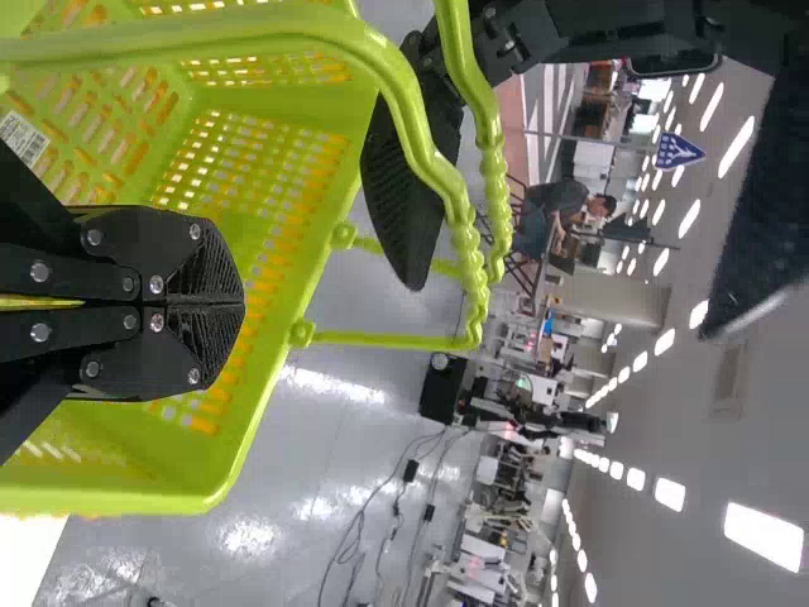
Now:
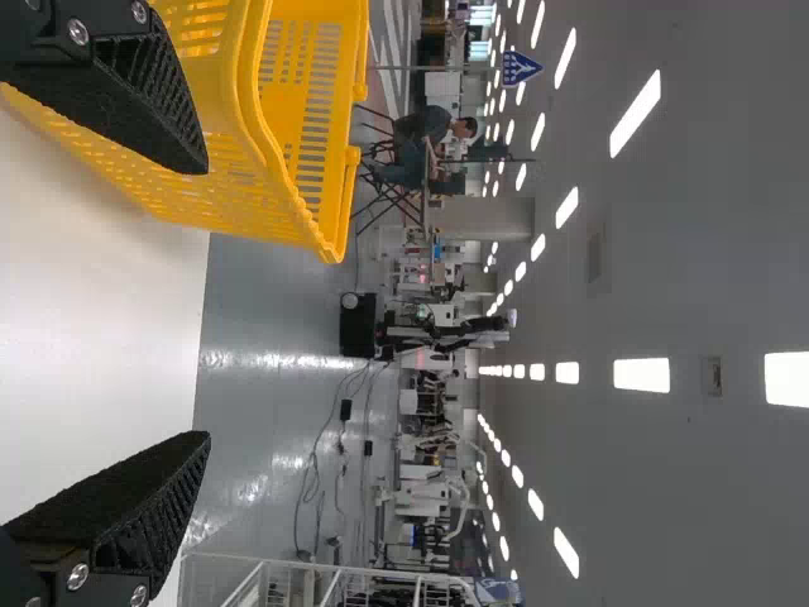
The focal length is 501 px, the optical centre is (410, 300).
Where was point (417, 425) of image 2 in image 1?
[493, 495]
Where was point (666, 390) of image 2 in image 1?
[794, 569]
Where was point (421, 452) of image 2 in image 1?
[489, 527]
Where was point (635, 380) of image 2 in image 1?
[752, 537]
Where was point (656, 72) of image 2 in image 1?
out of view
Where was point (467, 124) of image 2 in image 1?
[604, 202]
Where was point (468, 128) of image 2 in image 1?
[604, 206]
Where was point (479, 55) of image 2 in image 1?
[642, 128]
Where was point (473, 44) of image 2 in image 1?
[637, 117]
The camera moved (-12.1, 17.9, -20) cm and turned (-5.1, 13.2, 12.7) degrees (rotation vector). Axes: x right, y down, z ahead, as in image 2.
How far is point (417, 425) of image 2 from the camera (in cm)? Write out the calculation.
In image 1: (493, 495)
Lens distortion: small
Corrected for the turn = (493, 495) rotated by (5.1, -13.2, -12.7) degrees = (411, 433)
Disparity in y = 433 - 425 = 8 px, too small to triangulate
Depth by eye ~ 801.6 cm
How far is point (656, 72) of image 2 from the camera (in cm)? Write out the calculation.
In image 1: out of view, so can't triangulate
Depth by eye ~ 412.2 cm
